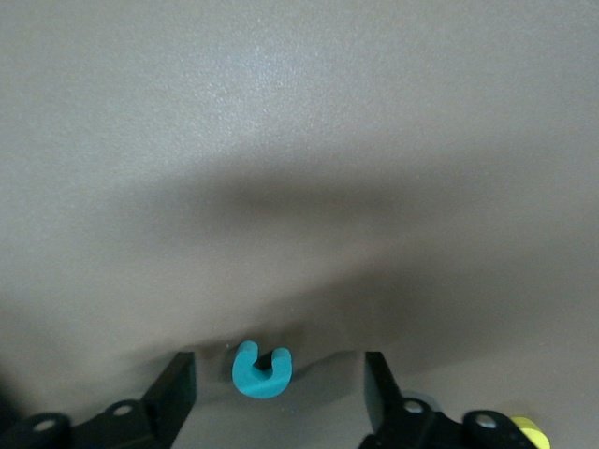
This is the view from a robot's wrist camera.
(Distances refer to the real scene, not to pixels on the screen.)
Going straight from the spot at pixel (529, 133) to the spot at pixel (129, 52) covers 6.0 in.
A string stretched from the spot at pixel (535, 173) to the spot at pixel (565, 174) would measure 0.5 in.
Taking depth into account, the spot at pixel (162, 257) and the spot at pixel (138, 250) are 0.4 in apart.
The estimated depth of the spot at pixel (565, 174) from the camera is 5.7 in.
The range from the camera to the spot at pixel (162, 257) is 5.7 in.
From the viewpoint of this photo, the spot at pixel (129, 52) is 5.0 in away.
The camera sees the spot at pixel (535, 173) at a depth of 5.7 in.
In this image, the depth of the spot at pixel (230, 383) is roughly 6.2 in.
